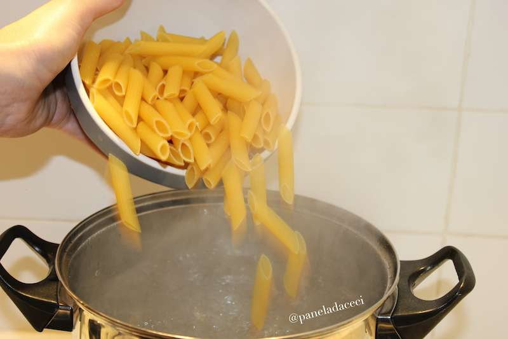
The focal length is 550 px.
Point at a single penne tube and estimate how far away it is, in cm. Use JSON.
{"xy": [165, 48], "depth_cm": 35.4}
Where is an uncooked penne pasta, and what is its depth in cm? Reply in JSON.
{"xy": [286, 164], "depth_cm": 34.5}
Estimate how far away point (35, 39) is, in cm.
31.9
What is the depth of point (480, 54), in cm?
39.5
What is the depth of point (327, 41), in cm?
39.4
